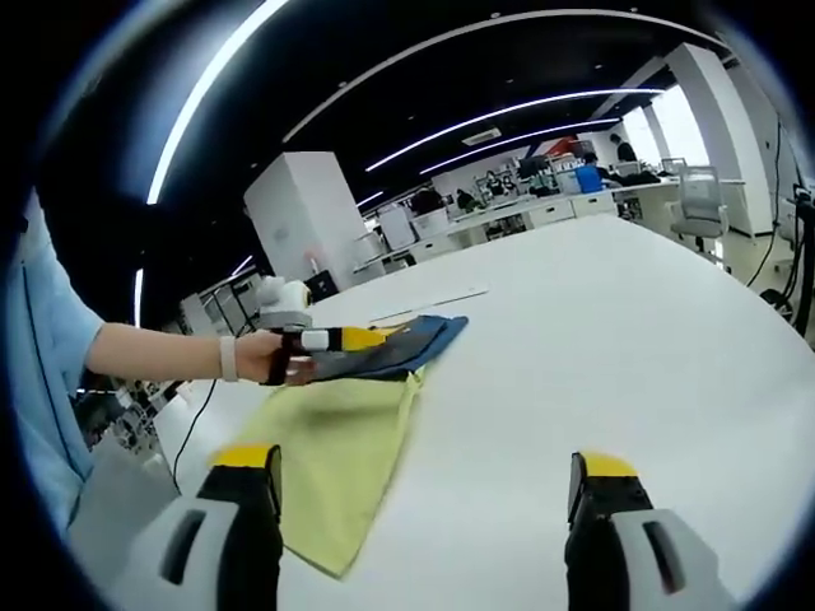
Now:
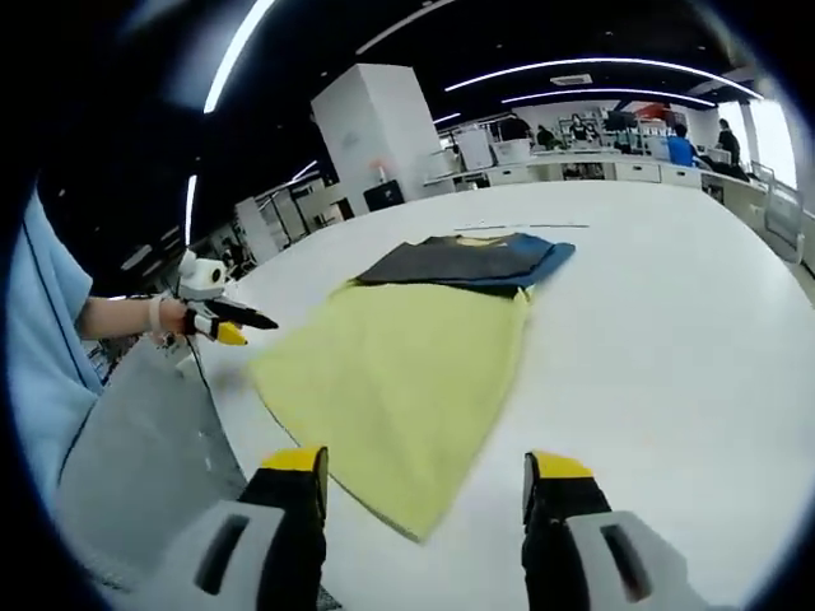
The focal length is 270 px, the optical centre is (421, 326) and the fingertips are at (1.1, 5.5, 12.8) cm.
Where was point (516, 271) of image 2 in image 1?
[411, 355]
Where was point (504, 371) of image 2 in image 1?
[396, 444]
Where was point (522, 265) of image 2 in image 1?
[417, 348]
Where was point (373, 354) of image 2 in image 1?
[301, 443]
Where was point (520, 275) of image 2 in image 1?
[413, 359]
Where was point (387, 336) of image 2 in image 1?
[311, 428]
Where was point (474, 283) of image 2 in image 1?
[377, 372]
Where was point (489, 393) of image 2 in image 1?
[384, 465]
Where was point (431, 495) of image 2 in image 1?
[345, 543]
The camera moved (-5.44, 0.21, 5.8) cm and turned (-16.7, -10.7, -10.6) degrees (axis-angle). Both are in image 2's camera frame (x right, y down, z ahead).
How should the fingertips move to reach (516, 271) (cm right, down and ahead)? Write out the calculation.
In image 1: (411, 355)
Lens distortion: too large to triangulate
Estimated depth ≈ 29.8 cm
Right of the camera ≈ 11.2 cm
Down from the camera ≈ -6.4 cm
Offset = (right, down, depth) − fingertips = (11.2, -6.4, 29.8) − (1.1, 5.5, 12.8) = (10.1, -11.9, 17.0) cm
Is that point where the fingertips would close? no
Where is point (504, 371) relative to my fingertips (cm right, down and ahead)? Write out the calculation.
In image 1: (396, 444)
Lens distortion: too large to triangulate
Estimated depth ≈ 19.4 cm
Right of the camera ≈ 6.3 cm
Down from the camera ≈ 3.4 cm
Offset = (right, down, depth) − fingertips = (6.3, 3.4, 19.4) − (1.1, 5.5, 12.8) = (5.2, -2.1, 6.6) cm
Is that point where the fingertips would close? no
